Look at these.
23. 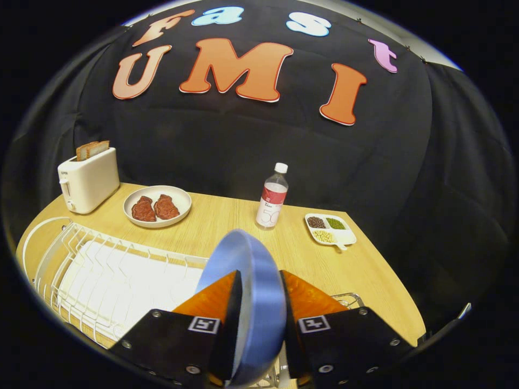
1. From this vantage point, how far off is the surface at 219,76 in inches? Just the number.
18.1
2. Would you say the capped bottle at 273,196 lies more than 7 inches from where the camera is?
Yes.
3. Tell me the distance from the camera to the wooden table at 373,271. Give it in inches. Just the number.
14.0
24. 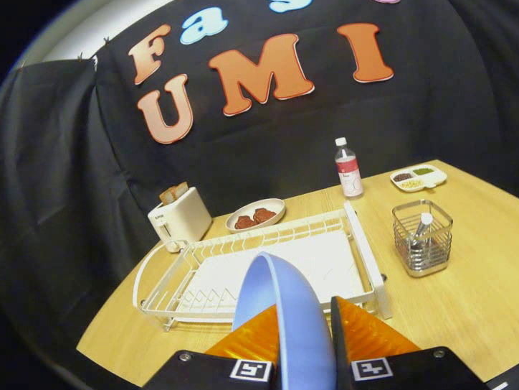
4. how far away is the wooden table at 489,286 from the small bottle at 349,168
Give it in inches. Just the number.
19.0
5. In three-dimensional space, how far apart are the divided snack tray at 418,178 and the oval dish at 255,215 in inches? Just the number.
21.2
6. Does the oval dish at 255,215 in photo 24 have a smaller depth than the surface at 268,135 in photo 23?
No.
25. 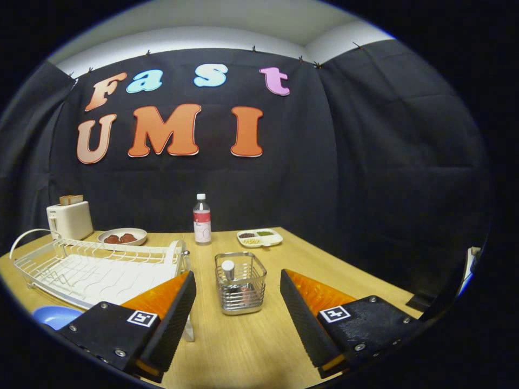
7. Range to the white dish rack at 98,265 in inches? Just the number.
10.5
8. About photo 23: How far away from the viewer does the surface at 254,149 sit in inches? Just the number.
23.6
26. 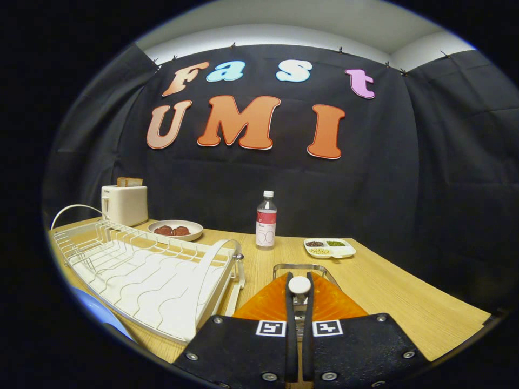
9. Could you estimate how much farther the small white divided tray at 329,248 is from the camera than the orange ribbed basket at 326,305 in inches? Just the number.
15.5
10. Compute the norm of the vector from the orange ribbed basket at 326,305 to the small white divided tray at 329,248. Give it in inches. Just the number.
17.4
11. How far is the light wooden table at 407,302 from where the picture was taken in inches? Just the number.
6.3
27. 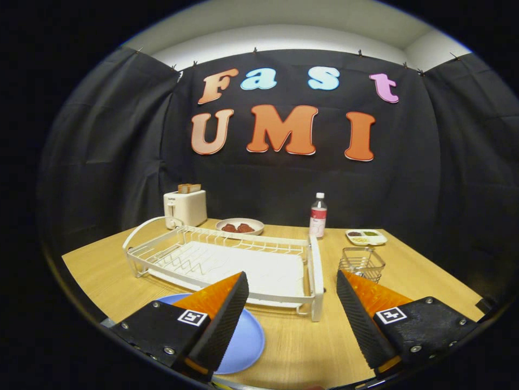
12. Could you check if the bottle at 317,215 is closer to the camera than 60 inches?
Yes.
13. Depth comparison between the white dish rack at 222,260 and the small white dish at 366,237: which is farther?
small white dish
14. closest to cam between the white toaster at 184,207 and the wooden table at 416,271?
wooden table
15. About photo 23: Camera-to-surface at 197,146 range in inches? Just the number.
22.9
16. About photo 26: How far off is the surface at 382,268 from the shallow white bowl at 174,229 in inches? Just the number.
25.6
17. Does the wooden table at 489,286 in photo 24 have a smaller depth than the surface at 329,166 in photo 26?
Yes.
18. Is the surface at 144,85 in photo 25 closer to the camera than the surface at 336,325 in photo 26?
No.
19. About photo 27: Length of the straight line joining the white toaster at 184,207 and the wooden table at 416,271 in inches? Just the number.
31.3
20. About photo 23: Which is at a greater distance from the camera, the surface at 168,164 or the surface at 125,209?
surface at 168,164
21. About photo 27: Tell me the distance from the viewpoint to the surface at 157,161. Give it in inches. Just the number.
39.3
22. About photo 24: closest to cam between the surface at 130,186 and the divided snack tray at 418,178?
divided snack tray at 418,178
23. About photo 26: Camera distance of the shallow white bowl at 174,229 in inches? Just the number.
21.9
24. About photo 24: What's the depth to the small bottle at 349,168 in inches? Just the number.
23.4
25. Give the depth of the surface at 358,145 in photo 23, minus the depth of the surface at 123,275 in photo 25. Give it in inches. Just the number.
13.3
